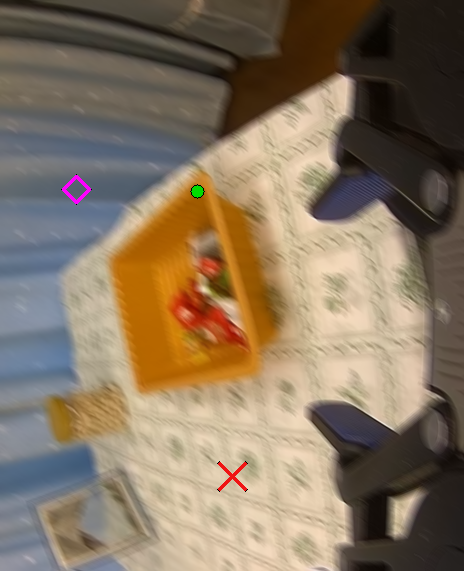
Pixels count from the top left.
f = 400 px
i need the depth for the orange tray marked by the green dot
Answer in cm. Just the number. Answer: 43.6
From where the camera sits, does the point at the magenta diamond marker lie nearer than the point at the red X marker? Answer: No.
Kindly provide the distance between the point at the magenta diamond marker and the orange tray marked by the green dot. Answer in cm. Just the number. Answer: 81.6
